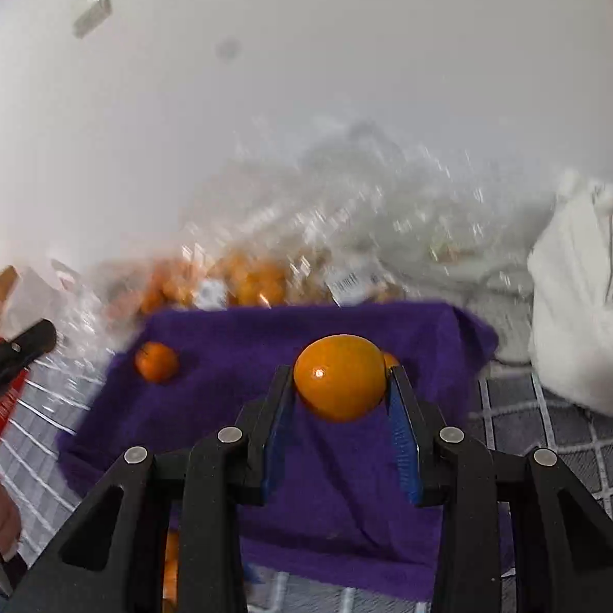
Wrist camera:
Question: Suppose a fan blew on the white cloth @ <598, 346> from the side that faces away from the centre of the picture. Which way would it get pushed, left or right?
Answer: left

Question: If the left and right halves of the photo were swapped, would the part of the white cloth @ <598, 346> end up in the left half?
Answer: yes

